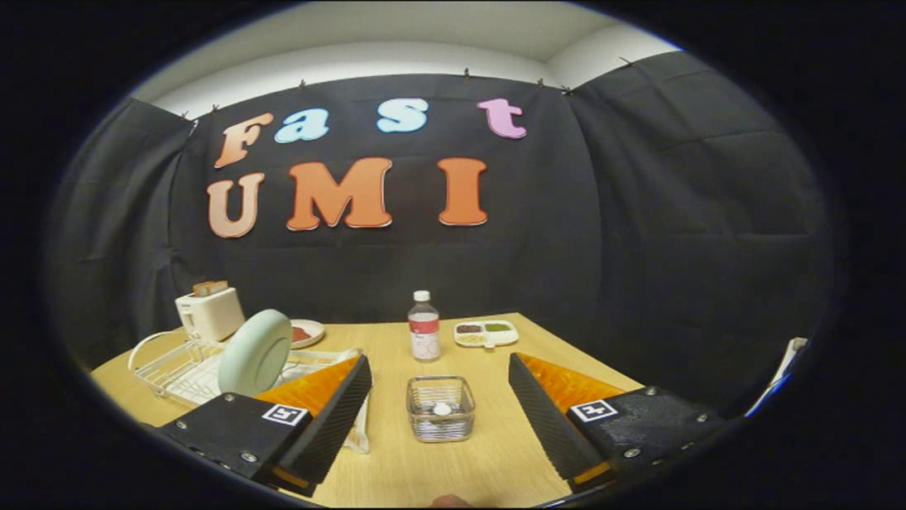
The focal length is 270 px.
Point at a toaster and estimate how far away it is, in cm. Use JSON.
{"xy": [209, 310], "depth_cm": 52.0}
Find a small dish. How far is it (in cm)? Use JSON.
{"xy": [307, 332], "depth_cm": 66.7}
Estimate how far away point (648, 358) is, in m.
0.641
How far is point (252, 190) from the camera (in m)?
0.778
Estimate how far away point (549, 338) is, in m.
0.591
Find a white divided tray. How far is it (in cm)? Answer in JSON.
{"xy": [485, 334], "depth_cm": 62.9}
